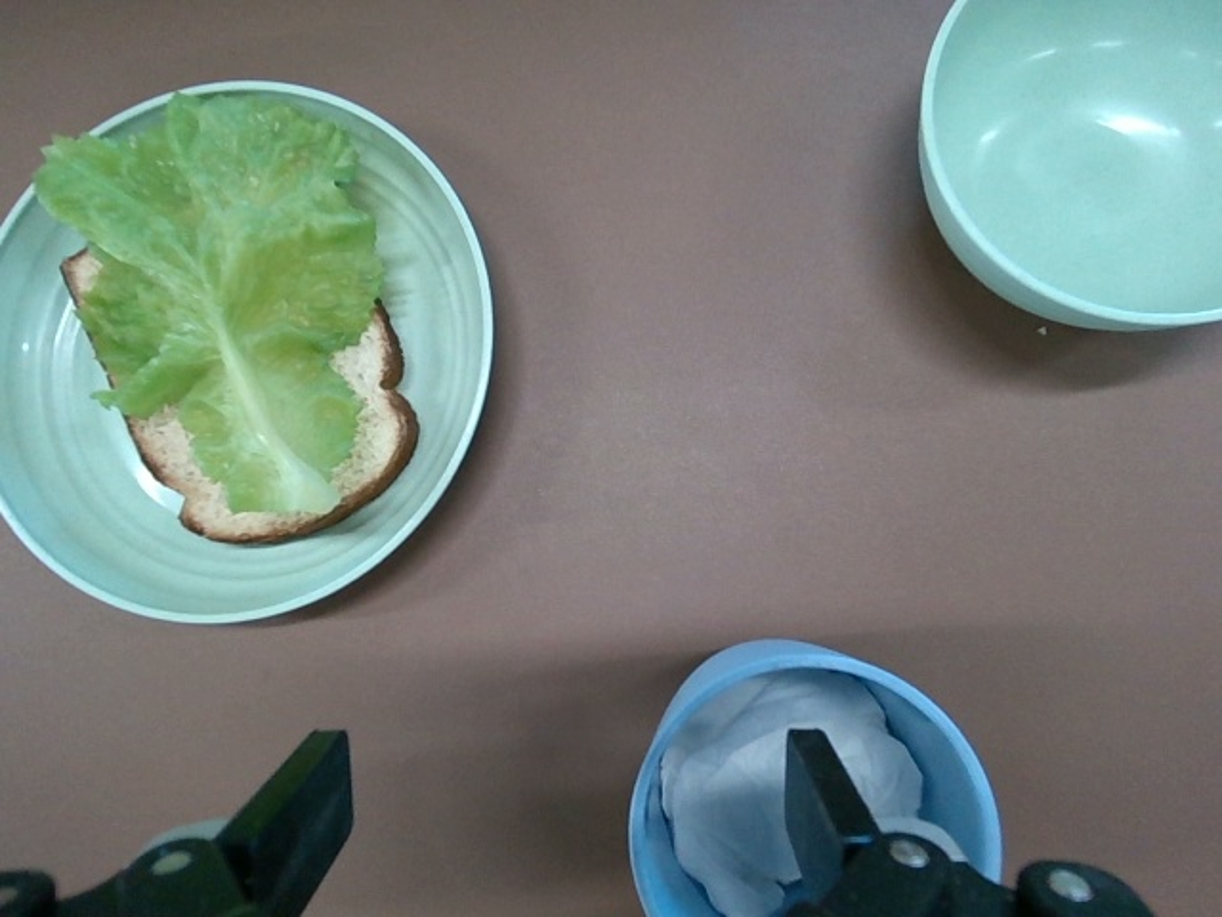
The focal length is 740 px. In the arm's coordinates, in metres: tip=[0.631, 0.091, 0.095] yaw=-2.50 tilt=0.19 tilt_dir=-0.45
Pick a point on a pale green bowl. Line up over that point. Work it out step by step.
Pale green bowl: pixel (1072, 113)
Going straight down, the gripper lands at: (614, 662)
Offset right in the image ~ 0.167 m
Offset up in the image ~ 0.191 m
Image right, in the arm's axes = (cos(yaw), sin(yaw)) = (cos(-2.50), sin(-2.50)) = (-0.801, -0.598)
Image up, in the arm's axes = (-sin(yaw), cos(yaw)) = (0.598, -0.801)
Move = offset right * image right + offset up * image up = 0.167 * (-0.801, -0.598) + 0.191 * (0.598, -0.801) = (-0.020, -0.253) m
Goal = tip + move = (0.631, 0.091) + (-0.020, -0.253) = (0.611, -0.162) m
Length of the move = sqrt((-0.020)**2 + (-0.253)**2) = 0.254 m
Lined up before the move (within 0.02 m)? 0.254 >= 0.02, so no
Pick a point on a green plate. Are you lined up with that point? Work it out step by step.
Green plate: pixel (83, 501)
Going straight down, the gripper lands at: (614, 662)
Offset right in the image ~ -0.197 m
Offset up in the image ~ 0.061 m
Image right, in the arm's axes = (cos(yaw), sin(yaw)) = (cos(-2.50), sin(-2.50)) = (-0.801, -0.598)
Image up, in the arm's axes = (-sin(yaw), cos(yaw)) = (0.598, -0.801)
Move = offset right * image right + offset up * image up = -0.197 * (-0.801, -0.598) + 0.061 * (0.598, -0.801) = (0.194, 0.069) m
Goal = tip + move = (0.631, 0.091) + (0.194, 0.069) = (0.825, 0.160) m
Length of the move = sqrt(0.194**2 + 0.069**2) = 0.206 m
Lined up (within 0.02 m)? 0.206 >= 0.02, so no
